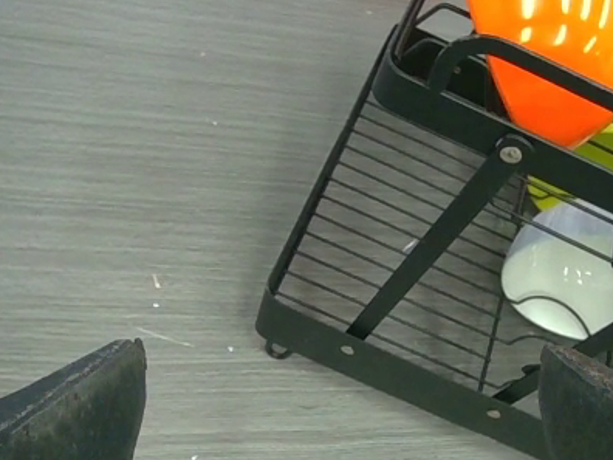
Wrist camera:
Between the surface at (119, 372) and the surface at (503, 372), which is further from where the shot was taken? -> surface at (503, 372)
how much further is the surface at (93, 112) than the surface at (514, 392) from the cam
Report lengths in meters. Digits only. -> 0.142
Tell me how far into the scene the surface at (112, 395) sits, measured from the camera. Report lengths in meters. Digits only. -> 0.129
